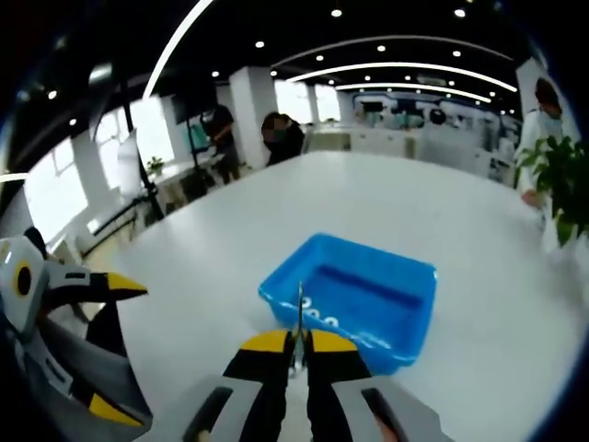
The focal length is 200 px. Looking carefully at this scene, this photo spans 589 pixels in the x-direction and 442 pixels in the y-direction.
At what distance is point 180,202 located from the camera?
2.310 meters

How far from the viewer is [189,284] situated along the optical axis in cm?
29.5

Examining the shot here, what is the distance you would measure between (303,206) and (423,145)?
49.92 inches

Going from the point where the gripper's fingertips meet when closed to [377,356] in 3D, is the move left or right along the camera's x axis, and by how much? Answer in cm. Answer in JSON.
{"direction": "right", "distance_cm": 6.6}

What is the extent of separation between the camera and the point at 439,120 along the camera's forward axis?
9.579 feet

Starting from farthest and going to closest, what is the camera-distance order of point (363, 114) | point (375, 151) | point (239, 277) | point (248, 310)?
1. point (363, 114)
2. point (375, 151)
3. point (239, 277)
4. point (248, 310)

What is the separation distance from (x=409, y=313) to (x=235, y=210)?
18.85 inches

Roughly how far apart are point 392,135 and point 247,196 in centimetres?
217.4

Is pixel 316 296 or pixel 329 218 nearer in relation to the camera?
pixel 316 296

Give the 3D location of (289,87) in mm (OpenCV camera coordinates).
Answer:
(-208, -3799, 3995)

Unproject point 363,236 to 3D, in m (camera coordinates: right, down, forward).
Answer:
(0.122, 0.004, 0.344)

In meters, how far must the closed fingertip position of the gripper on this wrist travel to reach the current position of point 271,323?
0.112

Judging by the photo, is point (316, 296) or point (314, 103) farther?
point (314, 103)

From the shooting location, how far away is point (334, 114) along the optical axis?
496.2 cm

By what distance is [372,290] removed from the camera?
234mm

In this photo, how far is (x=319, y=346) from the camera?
0.087 m

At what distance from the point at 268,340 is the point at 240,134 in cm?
429.8

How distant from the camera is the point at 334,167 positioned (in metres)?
0.755

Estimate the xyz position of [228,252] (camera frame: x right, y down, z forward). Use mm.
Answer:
(-132, 35, 357)

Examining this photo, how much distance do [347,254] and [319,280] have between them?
0.052m

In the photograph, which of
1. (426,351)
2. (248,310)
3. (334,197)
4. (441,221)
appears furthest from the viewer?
(334,197)

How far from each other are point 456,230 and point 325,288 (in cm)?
31.0

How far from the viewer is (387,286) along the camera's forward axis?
229 millimetres

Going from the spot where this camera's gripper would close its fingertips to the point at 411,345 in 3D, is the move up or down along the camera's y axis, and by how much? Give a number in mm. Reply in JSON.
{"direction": "down", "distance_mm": 33}

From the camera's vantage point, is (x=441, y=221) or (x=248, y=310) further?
(x=441, y=221)

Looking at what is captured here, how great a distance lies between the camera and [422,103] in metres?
3.111

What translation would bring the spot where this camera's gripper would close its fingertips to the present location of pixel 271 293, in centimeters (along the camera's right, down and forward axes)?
(-3.3, 0.3, 8.3)
